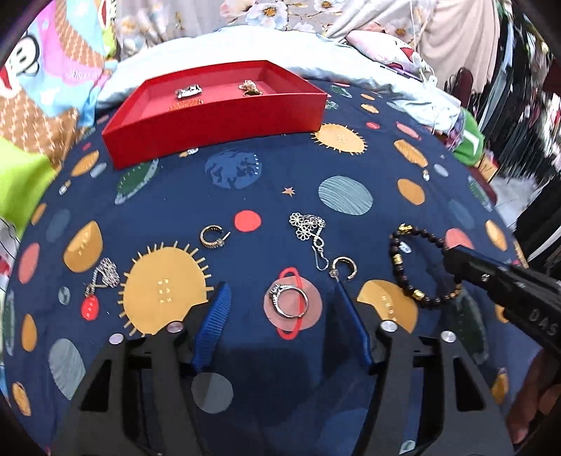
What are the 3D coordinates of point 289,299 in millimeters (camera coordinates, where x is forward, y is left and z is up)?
(123, -5, -43)

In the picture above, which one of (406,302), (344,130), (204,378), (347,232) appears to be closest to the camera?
(204,378)

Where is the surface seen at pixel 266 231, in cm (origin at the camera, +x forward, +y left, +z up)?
(15.1, 1.0, -0.3)

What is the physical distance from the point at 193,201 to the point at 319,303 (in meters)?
0.120

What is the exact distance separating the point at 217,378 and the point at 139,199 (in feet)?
0.505

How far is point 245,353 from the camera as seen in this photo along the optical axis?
102 millimetres

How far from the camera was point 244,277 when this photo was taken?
0.129m

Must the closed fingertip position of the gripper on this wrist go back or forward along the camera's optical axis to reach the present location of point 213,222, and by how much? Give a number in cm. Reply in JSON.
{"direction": "forward", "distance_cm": 2.1}

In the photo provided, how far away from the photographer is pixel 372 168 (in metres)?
0.206

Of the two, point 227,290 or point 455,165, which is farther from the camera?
point 455,165

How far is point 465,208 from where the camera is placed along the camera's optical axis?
0.629 ft

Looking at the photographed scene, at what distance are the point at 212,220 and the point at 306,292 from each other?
83 millimetres

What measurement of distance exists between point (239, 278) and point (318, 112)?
0.635 ft

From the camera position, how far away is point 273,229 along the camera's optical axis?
0.153 metres

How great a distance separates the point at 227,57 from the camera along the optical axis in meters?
0.387

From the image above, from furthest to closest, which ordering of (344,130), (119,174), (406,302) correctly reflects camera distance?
(344,130)
(119,174)
(406,302)

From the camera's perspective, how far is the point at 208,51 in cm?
47.2

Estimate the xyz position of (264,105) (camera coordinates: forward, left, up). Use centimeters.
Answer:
(18.8, 1.6, 12.1)

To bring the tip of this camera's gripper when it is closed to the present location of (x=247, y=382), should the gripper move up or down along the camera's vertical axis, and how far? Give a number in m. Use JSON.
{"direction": "down", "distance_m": 0.047}

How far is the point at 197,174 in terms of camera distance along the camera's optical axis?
0.179 m

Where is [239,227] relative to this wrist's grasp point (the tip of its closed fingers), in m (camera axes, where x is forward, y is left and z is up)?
(0.020, 0.029, 0.035)

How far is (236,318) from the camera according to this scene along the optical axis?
0.114m

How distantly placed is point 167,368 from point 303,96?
23.7 cm

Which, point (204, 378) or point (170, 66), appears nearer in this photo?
point (204, 378)

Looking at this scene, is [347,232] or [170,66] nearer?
[347,232]

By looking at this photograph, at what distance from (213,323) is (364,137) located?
0.870 feet

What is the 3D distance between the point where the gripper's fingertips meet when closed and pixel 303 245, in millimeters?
32
